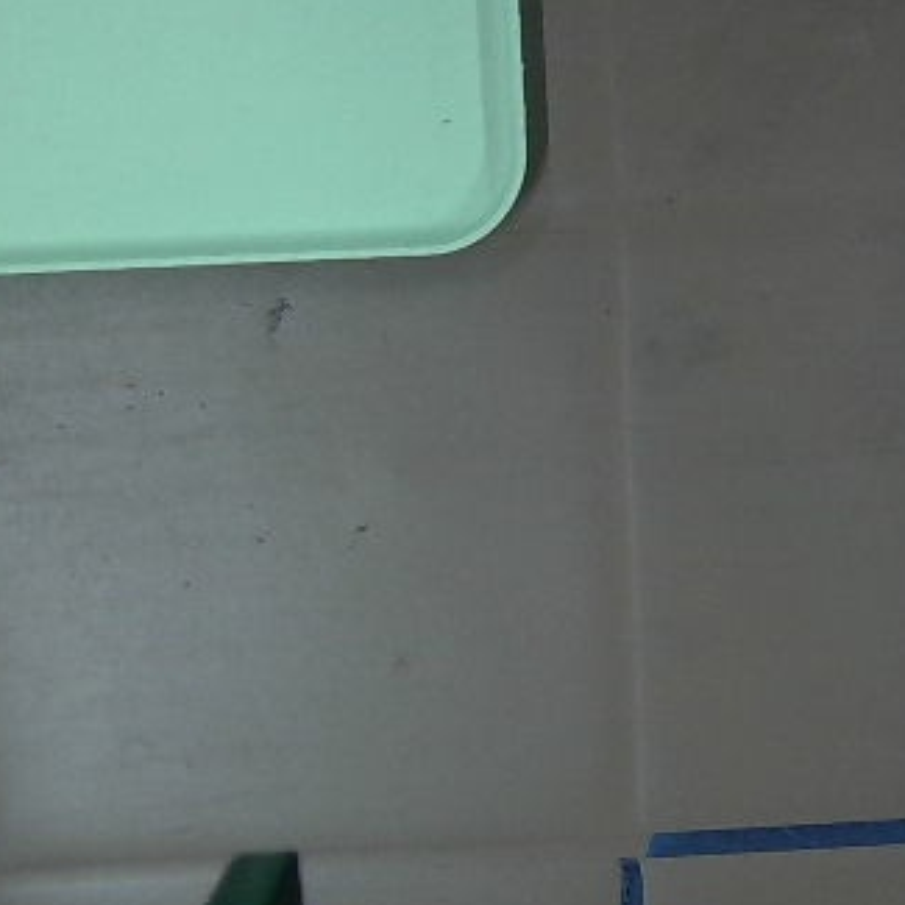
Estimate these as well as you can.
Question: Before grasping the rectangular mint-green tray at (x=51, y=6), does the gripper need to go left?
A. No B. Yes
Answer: B

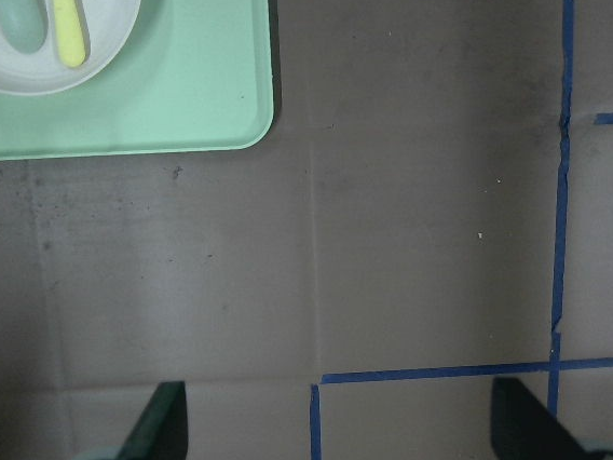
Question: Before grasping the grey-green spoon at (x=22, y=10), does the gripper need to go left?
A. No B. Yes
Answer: B

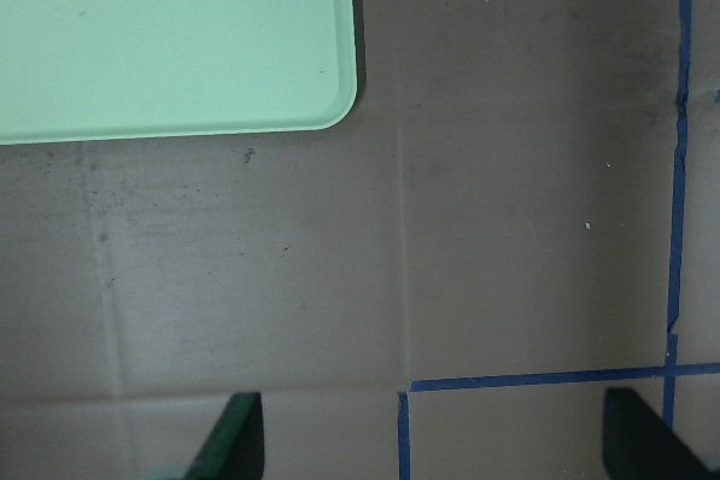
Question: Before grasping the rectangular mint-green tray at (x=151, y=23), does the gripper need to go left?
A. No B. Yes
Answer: B

